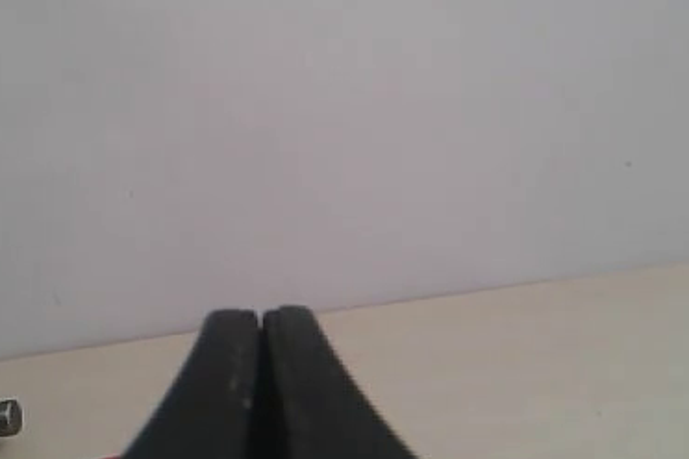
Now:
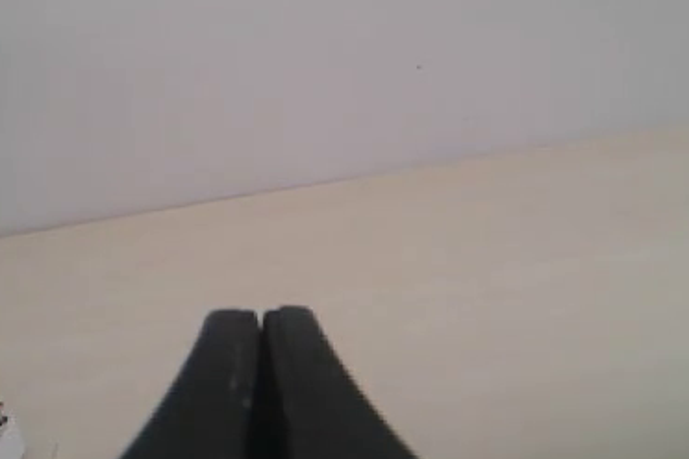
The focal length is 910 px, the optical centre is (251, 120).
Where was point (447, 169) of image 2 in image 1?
[664, 273]
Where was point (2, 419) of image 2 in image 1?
out of view
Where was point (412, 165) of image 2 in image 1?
[623, 268]
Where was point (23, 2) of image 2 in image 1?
[225, 106]
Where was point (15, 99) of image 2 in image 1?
[216, 197]
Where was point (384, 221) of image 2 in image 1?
[596, 328]
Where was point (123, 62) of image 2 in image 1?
[319, 161]
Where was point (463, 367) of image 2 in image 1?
out of view
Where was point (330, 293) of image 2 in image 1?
[542, 405]
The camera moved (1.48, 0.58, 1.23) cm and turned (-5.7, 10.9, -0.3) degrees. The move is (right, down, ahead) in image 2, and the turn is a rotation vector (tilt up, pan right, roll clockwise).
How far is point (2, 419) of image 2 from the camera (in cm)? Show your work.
Same point in image 1: out of view, so can't triangulate
Depth ~ 45.4 cm
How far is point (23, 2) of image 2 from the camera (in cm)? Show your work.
Same point in image 1: (225, 106)
Lens distortion: small
Corrected for the turn = (225, 106) rotated by (5.7, -10.9, 0.3) degrees = (48, 13)
Parallax in x = 48 - 23 = 25 px
Pixels from centre = 48 - 251 = -203 px
Depth = (focal length * move right - pixels from centre * move ahead) / parallax = (910 * 1.48 - (-203) * 1.23) / 25 = (1346.8 - (-249.69)) / 25 = 1596.49 / 25 = 63.9 cm
